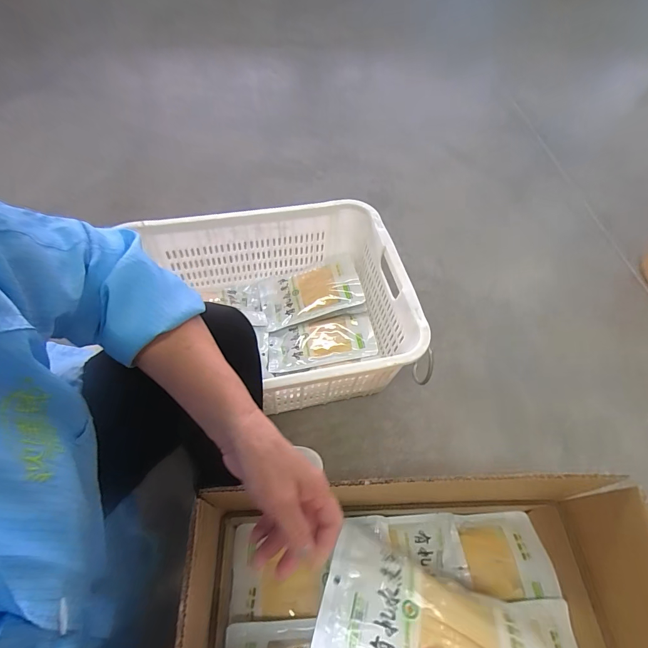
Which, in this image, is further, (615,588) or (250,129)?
(250,129)

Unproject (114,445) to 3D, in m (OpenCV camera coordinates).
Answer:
(-0.301, 0.175, 0.533)

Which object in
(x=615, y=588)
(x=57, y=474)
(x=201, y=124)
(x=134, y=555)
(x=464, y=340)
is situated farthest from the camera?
(x=201, y=124)

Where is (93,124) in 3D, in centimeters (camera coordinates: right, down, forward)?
(-88.3, -76.4, 142.3)

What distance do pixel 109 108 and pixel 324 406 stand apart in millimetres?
1607

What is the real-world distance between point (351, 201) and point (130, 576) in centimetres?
81.4

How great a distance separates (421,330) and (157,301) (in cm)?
46.6

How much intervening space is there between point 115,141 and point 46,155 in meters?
0.281

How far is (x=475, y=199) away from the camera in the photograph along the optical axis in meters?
1.349

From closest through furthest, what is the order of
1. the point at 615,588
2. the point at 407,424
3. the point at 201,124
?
the point at 615,588, the point at 407,424, the point at 201,124

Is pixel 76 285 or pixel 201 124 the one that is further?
pixel 201 124

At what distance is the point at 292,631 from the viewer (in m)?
0.504

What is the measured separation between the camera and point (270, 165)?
127.9cm

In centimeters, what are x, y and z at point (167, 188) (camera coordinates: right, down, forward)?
(-60.9, -53.0, 144.6)

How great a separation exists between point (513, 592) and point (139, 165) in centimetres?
168.5

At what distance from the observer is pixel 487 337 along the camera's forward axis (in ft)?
3.213

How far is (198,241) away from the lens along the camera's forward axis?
824 mm

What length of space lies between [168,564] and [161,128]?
60.65 inches

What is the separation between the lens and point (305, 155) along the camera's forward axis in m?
1.218

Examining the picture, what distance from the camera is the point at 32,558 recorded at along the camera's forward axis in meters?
0.214

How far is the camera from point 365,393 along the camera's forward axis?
0.814 meters

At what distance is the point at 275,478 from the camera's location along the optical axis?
29.0cm
